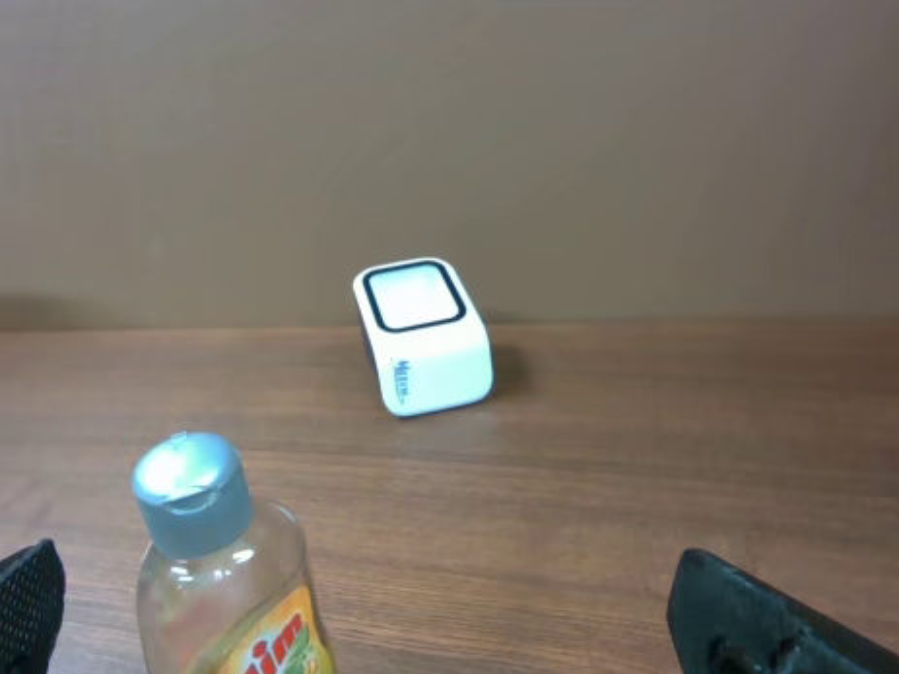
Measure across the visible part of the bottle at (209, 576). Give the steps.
Physical span ≈ 5.2 cm
Opposite edges: (138, 593), (305, 555)
Apparent span = √((305 − 138)² + (593 − 555)²) = 171 px
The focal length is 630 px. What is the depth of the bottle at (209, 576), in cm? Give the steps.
Distance from the camera = focal length × physical span / apparent span = 630 × 5.2 / 171 = 19.2 cm
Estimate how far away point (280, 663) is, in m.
0.198
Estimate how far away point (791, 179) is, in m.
0.507
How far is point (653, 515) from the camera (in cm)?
36.4
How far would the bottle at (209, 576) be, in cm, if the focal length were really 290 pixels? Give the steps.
Distance from the camera = focal length × physical span / apparent span = 290 × 5.2 / 171 = 8.8 cm
